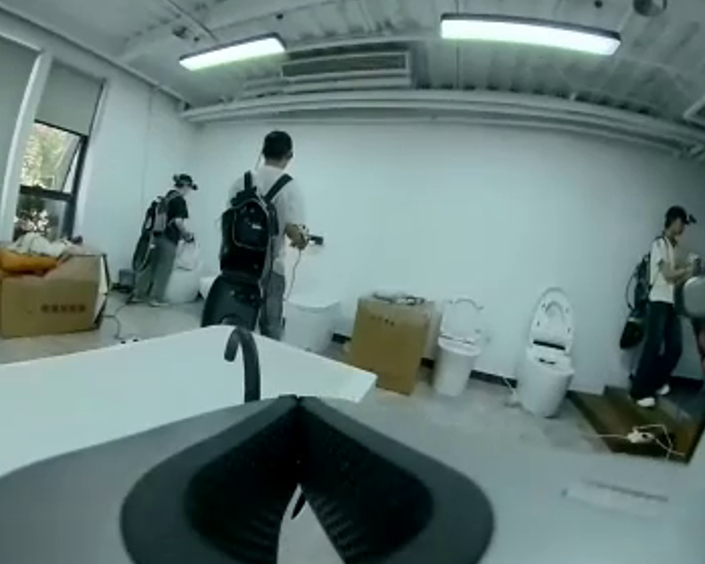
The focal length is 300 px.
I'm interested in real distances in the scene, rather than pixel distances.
The spot at [409, 221] lies at a distance from the spot at [312, 261] of about 1.09 m.
Along the camera's viewing axis, the spot at [316, 294] is 3.16 m out.
The depth of the spot at [209, 253] is 3.56 m.
Of the spot at [312, 261] and the spot at [394, 59], the camera is farther from the spot at [312, 261].
From where the picture was taken, the spot at [67, 114] is about 2.03 m away.
Along the camera's viewing axis, the spot at [409, 221] is 3.00 m out.
The camera is separated from the spot at [59, 91] by 1.86 m.
